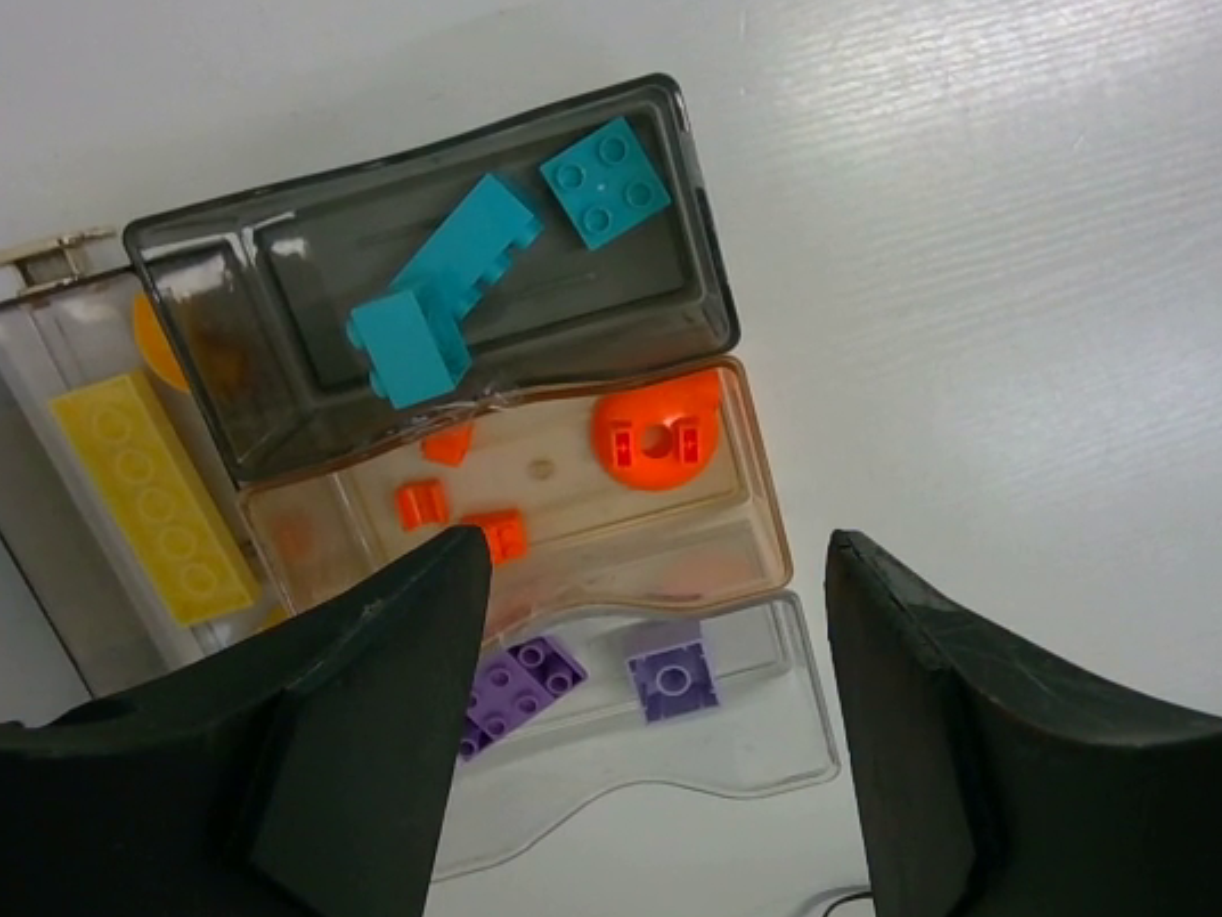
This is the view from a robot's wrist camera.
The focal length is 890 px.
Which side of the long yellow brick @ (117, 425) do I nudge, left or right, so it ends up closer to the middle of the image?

left

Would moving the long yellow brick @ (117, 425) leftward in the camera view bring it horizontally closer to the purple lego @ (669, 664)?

no

